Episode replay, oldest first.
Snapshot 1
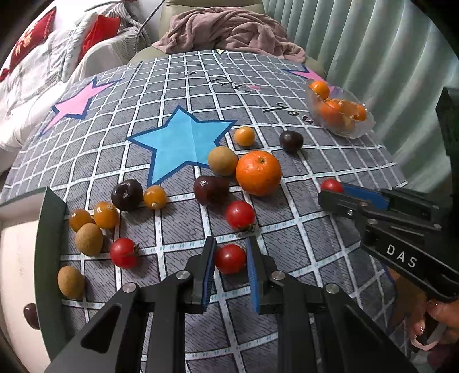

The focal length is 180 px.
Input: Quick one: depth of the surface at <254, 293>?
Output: 7.4 cm.
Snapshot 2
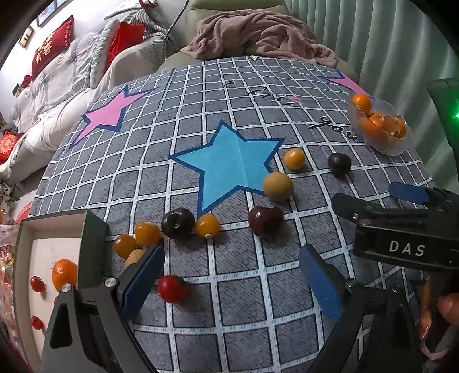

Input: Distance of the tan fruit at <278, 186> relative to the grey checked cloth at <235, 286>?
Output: 9.0 cm.
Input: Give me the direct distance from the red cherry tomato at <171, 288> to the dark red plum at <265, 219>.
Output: 8.6 cm.
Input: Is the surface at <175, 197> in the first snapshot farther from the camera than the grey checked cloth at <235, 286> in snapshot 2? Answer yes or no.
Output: Yes.
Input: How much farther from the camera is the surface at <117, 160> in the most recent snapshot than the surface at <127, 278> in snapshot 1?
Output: 9.6 cm.
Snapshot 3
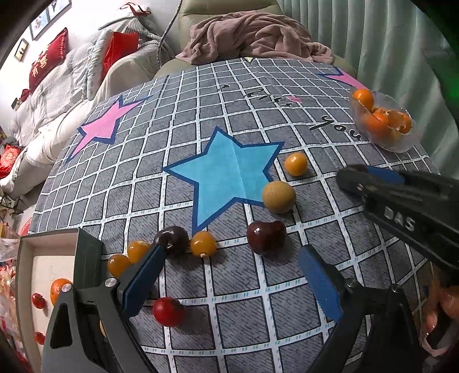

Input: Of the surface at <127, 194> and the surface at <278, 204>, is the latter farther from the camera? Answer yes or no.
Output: No.
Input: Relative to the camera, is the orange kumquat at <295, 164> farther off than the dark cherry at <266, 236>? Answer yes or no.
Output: Yes.
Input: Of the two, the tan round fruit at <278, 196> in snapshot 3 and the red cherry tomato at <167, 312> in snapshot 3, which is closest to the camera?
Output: The red cherry tomato.
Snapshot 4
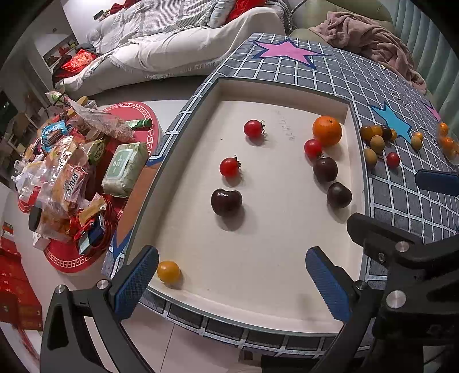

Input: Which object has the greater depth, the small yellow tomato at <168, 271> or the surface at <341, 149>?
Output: The surface at <341, 149>.
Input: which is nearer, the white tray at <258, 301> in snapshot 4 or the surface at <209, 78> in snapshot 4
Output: The white tray at <258, 301> in snapshot 4.
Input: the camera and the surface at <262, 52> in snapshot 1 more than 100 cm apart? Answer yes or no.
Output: No.
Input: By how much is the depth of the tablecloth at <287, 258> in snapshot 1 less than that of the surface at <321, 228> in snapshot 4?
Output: 3.0 cm.
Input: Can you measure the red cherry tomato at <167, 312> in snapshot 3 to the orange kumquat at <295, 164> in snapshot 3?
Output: 15.8 cm.
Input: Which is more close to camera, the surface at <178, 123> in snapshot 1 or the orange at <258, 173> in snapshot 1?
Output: The orange at <258, 173> in snapshot 1.
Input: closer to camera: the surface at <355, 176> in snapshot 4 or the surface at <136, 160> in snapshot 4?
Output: The surface at <355, 176> in snapshot 4.
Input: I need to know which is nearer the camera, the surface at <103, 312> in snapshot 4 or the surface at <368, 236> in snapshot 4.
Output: The surface at <103, 312> in snapshot 4.
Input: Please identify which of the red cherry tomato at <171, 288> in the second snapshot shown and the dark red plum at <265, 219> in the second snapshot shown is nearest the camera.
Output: The red cherry tomato.
